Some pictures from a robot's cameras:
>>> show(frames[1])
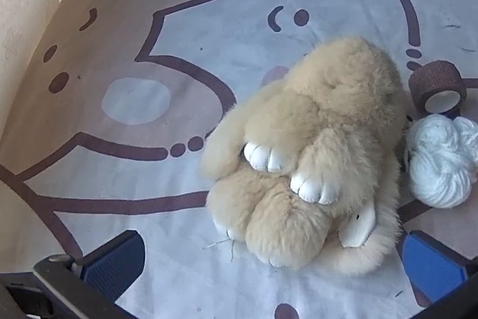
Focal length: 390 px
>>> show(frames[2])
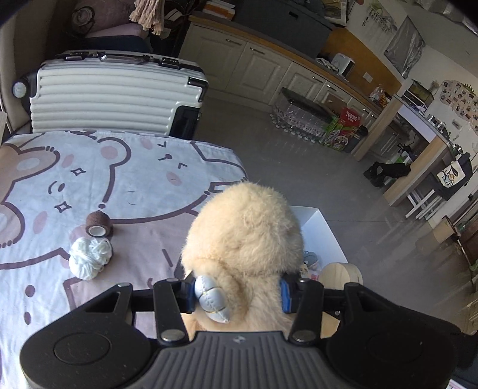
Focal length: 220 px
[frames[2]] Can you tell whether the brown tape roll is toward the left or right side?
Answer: Left
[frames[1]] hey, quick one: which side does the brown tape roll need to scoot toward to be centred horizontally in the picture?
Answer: Left
